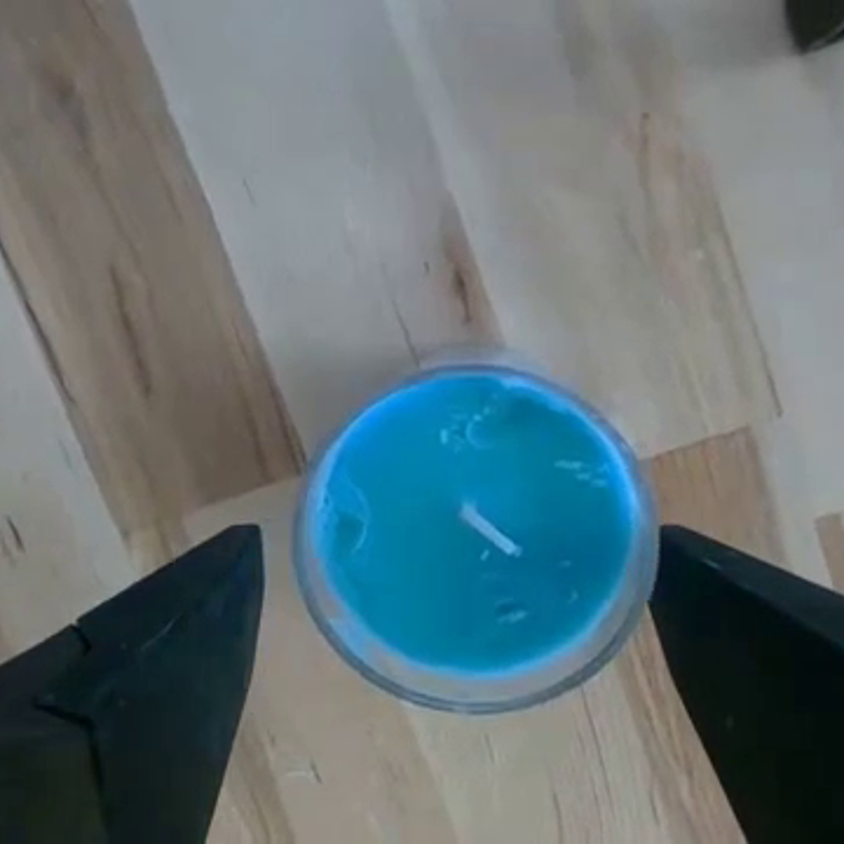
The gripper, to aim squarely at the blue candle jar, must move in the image down.
